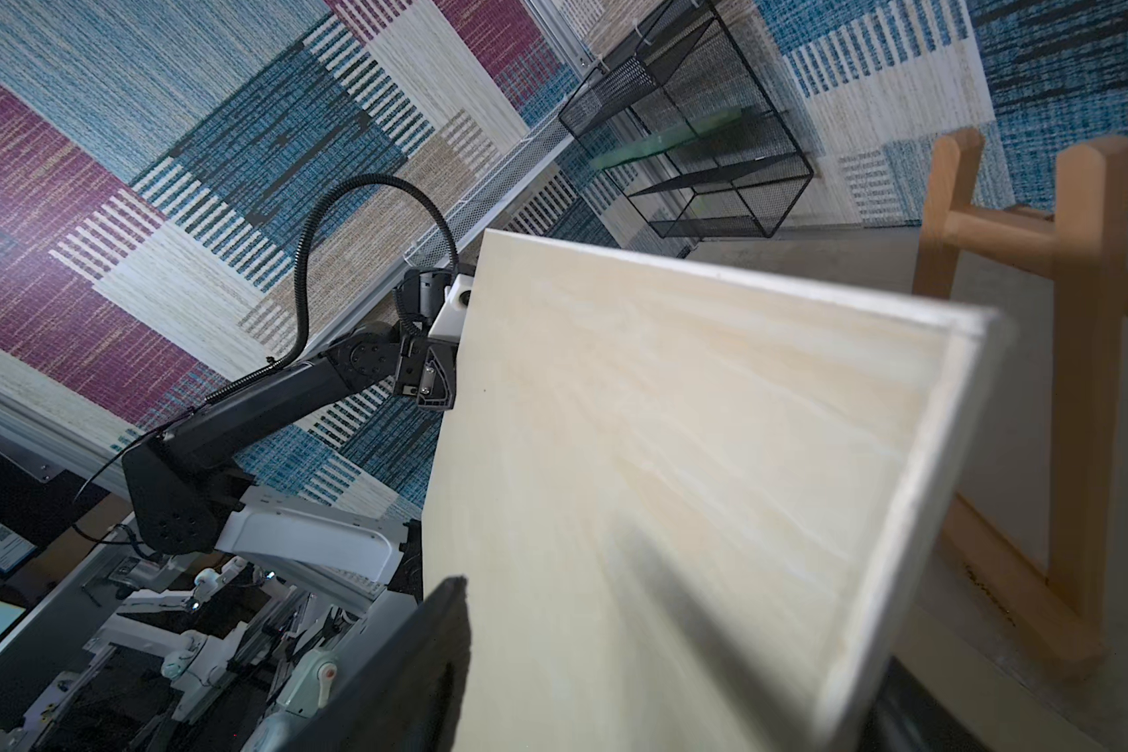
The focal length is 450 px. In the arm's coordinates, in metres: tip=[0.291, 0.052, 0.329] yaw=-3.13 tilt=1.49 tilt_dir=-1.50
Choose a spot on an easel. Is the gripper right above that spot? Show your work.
Easel: pixel (1075, 250)
Where the gripper would land: (637, 611)
Error right in the picture: about 0.166 m
Error up in the picture: about 0.129 m
Picture right, in the arm's axes = (cos(yaw), sin(yaw)) = (cos(-3.13), sin(-3.13)) = (-1.000, -0.012)
Picture up, in the arm's axes = (-sin(yaw), cos(yaw)) = (0.012, -1.000)
Move = error right * picture right + error up * picture up = 0.166 * (-1.000, -0.012) + 0.129 * (0.012, -1.000) = (-0.164, -0.131) m
Goal = tip + move = (0.291, 0.052) + (-0.164, -0.131) = (0.127, -0.079) m
Length of the move = sqrt((-0.164)^2 + (-0.131)^2) = 0.210 m
Lined up (within 0.02 m)? 0.210 >= 0.02, so no
